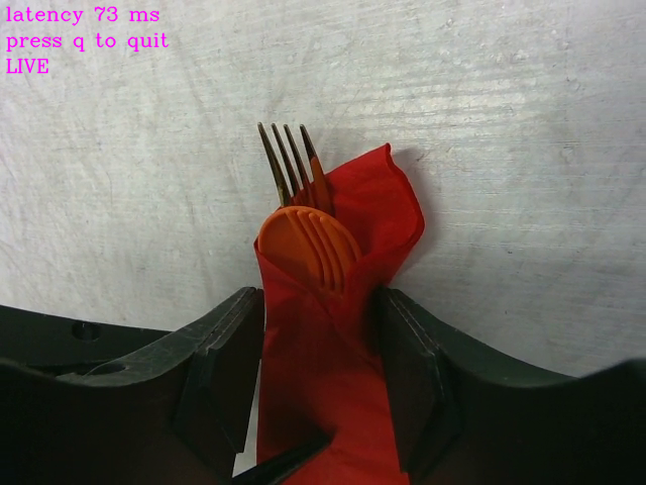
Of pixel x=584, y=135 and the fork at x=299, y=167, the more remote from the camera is the fork at x=299, y=167.
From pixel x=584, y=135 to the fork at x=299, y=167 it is 3.6 inches.
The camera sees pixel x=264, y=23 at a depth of 6.0 inches.
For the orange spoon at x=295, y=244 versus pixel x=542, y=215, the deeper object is the orange spoon at x=295, y=244.
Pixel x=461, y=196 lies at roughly 5.1 inches from the camera.
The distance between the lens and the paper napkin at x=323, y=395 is 6.2 inches.
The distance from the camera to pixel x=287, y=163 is 6.1 inches.
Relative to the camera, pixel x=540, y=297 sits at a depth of 4.9 inches.
